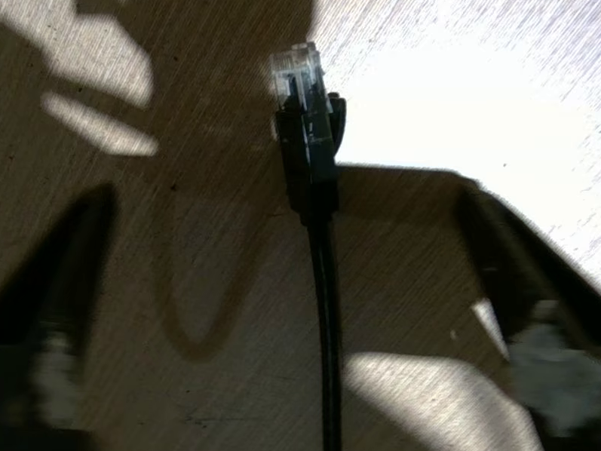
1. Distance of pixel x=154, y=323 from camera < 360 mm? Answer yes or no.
Yes.
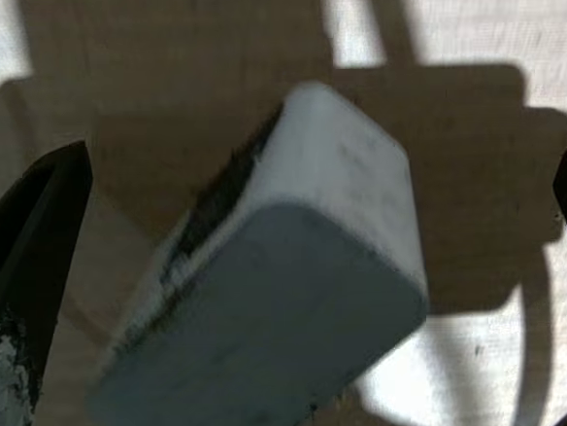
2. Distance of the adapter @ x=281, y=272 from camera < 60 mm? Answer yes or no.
No.
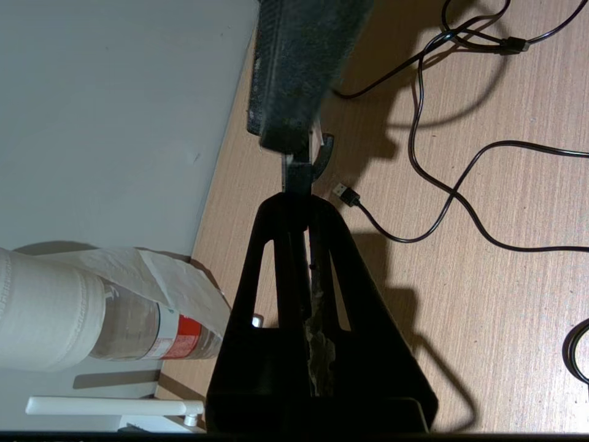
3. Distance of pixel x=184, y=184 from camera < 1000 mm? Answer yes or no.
Yes.
